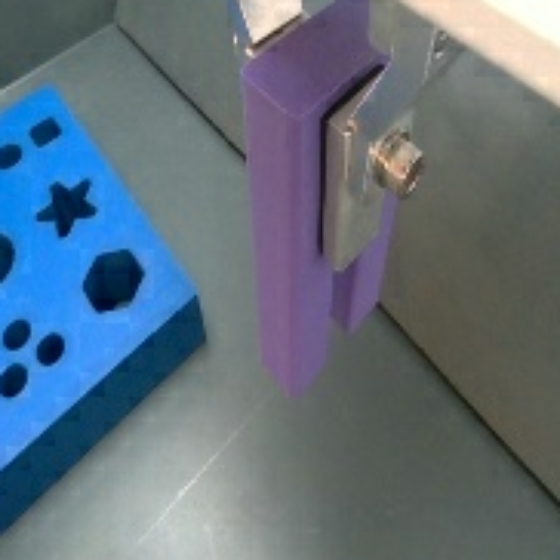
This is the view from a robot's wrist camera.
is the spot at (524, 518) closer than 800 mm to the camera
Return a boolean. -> true
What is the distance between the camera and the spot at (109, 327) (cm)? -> 32.9 cm
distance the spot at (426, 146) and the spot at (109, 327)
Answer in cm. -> 25.0 cm
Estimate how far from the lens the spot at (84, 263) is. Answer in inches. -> 13.9 in
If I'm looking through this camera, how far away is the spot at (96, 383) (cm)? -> 31.2 cm
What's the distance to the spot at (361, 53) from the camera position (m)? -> 0.129 m
